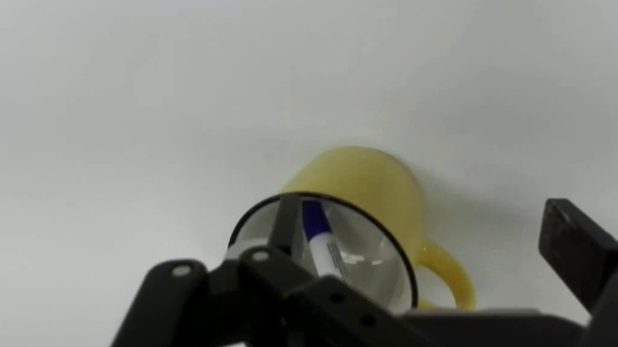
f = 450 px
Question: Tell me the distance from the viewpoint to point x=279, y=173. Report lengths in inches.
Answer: 12.0

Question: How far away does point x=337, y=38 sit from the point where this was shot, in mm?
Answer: 253

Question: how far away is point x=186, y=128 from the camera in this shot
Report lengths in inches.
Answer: 12.3

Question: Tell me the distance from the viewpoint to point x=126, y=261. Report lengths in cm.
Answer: 38.8

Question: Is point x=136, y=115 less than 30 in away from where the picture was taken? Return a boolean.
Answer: True

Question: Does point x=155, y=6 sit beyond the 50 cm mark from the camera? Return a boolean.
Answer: False

